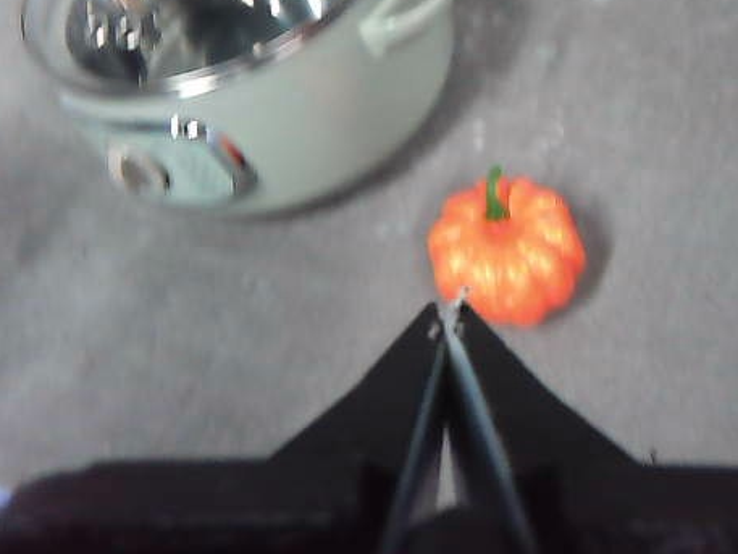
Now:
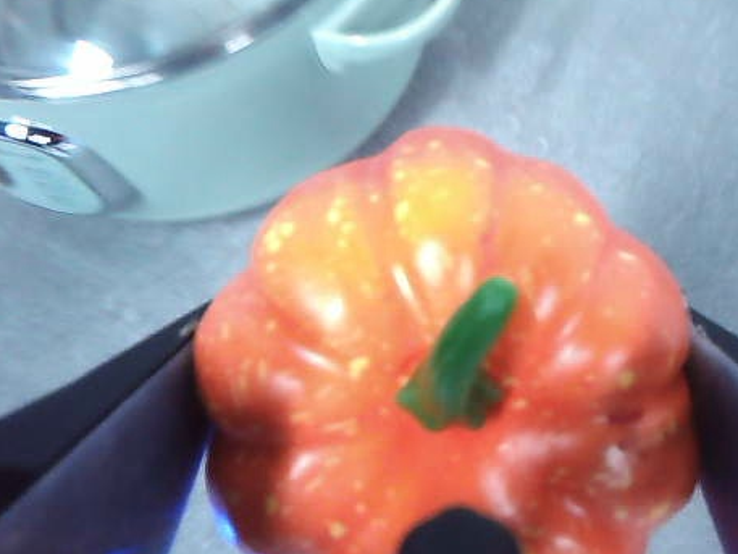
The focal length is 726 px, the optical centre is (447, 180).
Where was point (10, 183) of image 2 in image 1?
[170, 185]
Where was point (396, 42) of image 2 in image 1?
[414, 18]
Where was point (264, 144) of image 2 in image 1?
[340, 123]
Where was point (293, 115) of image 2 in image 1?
[356, 96]
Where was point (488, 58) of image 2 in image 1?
[507, 67]
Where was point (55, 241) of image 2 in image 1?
[205, 256]
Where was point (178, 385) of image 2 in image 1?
on the gripper
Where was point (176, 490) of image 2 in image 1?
on the gripper
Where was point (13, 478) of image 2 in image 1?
on the gripper
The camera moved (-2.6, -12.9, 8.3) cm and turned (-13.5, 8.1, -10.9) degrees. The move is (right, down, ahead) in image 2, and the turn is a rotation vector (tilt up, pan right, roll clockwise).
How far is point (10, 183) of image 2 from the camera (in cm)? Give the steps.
In image 1: (170, 185)
Lens distortion: small
Corrected for the turn = (170, 185) rotated by (13.5, -8.1, 10.9) degrees = (54, -64)
Shift in y = -64 − 183 = -247 px
Pixels from centre = -64 − 180 = -244 px
Depth = (focal length × move down − pixels from centre × move ahead) ÷ shift = (726 × (-12.9) − (-244) × 8.3) ÷ (-247) = (-9365.4 − (-2025.2)) ÷ (-247) = -7340.2 ÷ (-247) = 29.7 cm
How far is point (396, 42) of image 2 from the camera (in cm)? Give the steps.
In image 1: (414, 18)
Lens distortion: small
Corrected for the turn = (414, 18) rotated by (13.5, -8.1, 10.9) degrees = (355, -193)
Shift in y = -193 − 42 = -235 px
Pixels from centre = -193 − 180 = -373 px
Depth = (focal length × move down − pixels from centre × move ahead) ÷ shift = (726 × (-12.9) − (-373) × 8.3) ÷ (-235) = (-9365.4 − (-3095.9)) ÷ (-235) = -6269.5 ÷ (-235) = 26.7 cm
